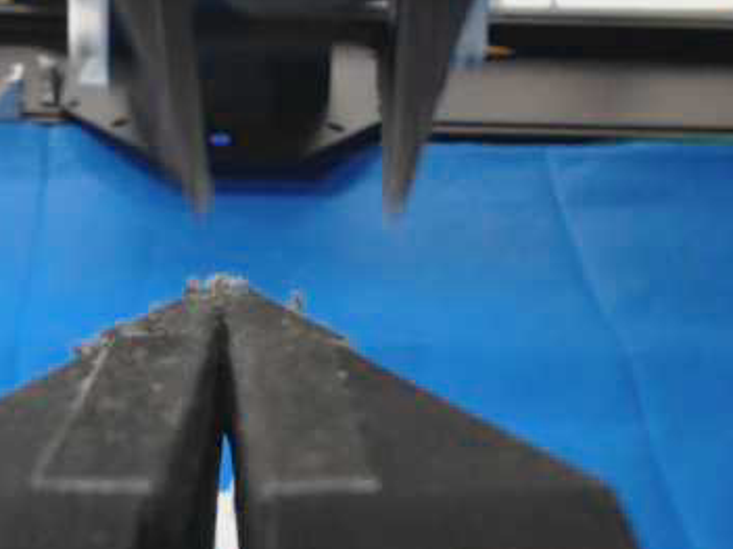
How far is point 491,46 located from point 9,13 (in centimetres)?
33.9

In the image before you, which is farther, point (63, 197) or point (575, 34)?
point (575, 34)

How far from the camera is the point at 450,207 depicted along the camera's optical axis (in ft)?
2.483

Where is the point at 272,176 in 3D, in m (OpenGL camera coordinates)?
(-0.053, 0.056, -0.768)

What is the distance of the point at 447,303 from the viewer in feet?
2.227

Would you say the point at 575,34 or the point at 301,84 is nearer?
the point at 301,84

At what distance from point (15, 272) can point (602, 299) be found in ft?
0.969

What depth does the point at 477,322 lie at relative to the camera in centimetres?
66.7

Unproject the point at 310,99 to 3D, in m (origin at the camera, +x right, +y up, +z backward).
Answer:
(-0.033, 0.102, -0.793)

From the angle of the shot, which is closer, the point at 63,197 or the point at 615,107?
the point at 63,197

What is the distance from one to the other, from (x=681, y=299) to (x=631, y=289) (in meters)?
0.025

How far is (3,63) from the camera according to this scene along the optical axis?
0.897 metres

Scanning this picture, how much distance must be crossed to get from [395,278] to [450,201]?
0.086m

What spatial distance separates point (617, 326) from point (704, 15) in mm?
388

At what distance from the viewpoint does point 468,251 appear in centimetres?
71.9

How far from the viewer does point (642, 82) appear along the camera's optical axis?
91.9cm

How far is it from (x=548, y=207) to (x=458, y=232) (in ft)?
0.198

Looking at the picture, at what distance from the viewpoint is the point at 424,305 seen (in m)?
0.676

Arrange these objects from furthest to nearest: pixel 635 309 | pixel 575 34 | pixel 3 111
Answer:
1. pixel 575 34
2. pixel 3 111
3. pixel 635 309

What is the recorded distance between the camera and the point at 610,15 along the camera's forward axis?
0.968 meters

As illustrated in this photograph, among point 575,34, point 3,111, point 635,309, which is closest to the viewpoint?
point 635,309

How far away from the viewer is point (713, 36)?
3.163 feet

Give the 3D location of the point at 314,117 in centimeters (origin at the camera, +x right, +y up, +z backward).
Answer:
(-3.1, 9.2, -79.5)
